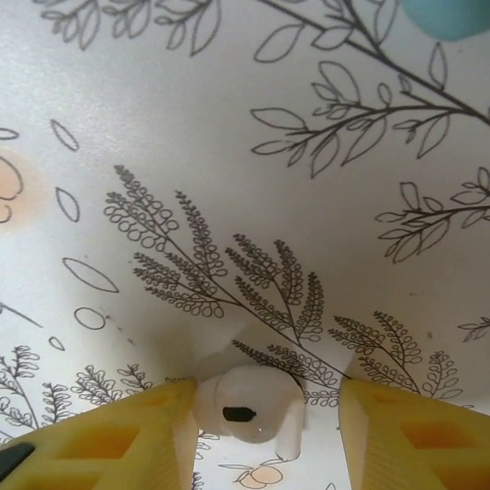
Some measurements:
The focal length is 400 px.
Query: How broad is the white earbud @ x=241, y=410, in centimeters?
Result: That'd be about 1.8 centimeters.
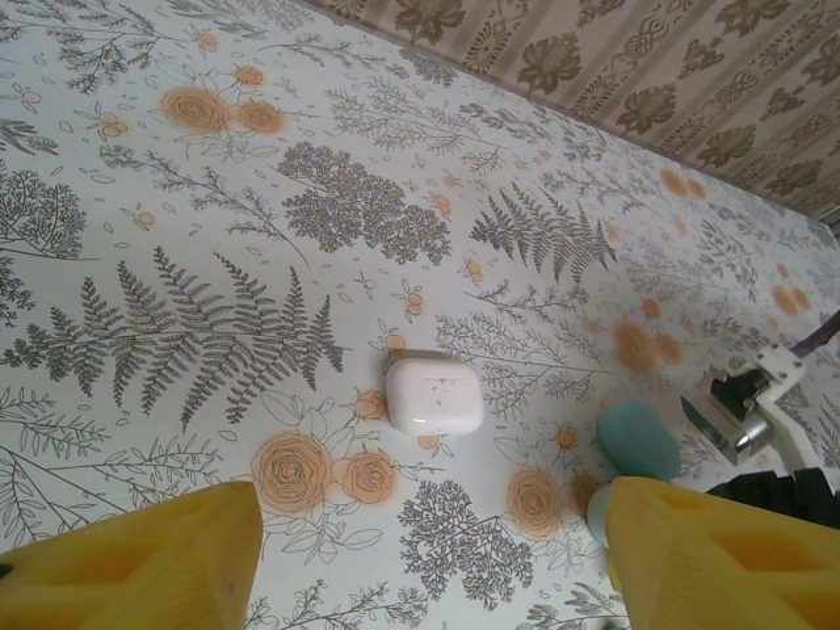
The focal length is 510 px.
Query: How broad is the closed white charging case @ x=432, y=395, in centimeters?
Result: That'd be about 5.7 centimeters.
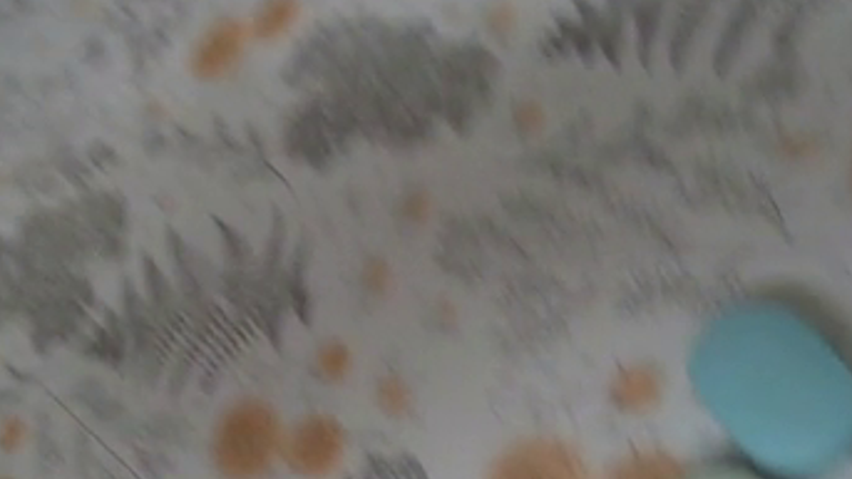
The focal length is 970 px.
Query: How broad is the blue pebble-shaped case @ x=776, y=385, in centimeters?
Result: That'd be about 4.1 centimeters.
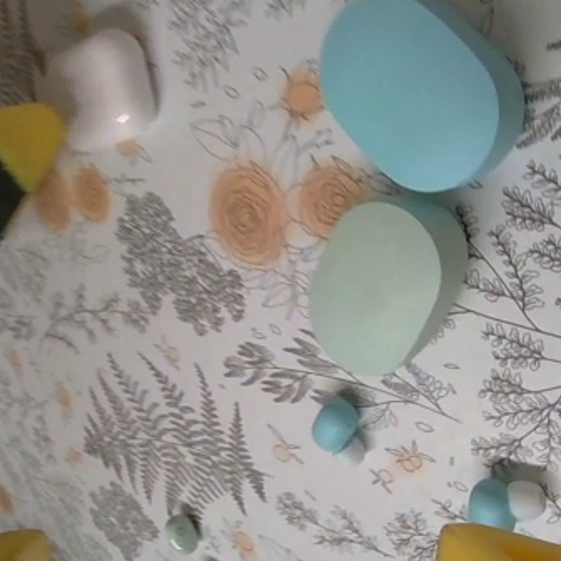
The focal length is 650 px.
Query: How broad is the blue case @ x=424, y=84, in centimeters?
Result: That'd be about 4.2 centimeters.
